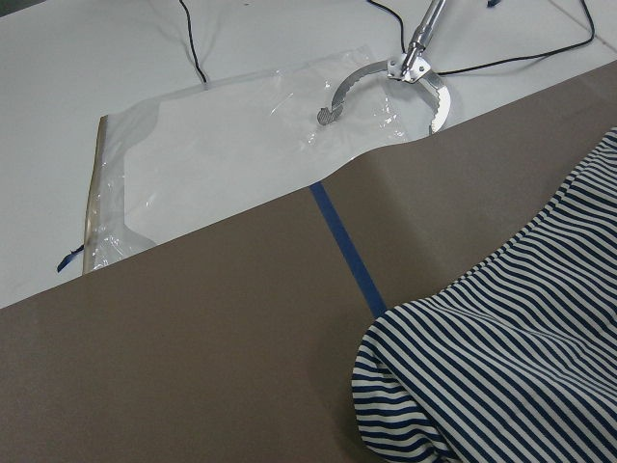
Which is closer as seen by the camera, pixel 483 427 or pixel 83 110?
pixel 483 427

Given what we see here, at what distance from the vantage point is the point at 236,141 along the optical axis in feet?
1.754

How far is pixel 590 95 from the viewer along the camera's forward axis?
1.186 ft

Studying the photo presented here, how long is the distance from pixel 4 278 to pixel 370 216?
16.28 inches

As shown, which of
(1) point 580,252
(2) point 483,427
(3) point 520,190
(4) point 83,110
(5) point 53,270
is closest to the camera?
(2) point 483,427

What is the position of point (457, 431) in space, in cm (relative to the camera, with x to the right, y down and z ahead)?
(7.8, 10.3, 23.4)

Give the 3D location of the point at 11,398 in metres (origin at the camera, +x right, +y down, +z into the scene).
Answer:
(-0.203, 0.112, 0.304)

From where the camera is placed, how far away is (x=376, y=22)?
24.51 inches

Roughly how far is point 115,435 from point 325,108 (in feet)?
1.267

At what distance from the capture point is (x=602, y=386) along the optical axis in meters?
0.241

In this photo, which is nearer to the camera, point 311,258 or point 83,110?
point 311,258

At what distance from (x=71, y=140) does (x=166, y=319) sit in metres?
0.389

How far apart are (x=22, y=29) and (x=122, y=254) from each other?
548mm

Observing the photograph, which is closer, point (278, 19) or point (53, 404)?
point (53, 404)

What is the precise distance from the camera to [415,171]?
349 millimetres

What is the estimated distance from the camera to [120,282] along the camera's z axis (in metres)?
0.338

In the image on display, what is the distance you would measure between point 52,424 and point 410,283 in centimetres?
25.3

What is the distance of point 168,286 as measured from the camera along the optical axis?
33.0 centimetres

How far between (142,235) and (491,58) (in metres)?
0.465

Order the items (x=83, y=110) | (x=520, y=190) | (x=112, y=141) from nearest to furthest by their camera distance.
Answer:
1. (x=520, y=190)
2. (x=112, y=141)
3. (x=83, y=110)

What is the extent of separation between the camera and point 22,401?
0.989ft

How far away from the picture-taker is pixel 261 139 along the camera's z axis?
20.93 inches

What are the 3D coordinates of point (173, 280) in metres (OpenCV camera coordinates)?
(-0.101, 0.034, 0.332)
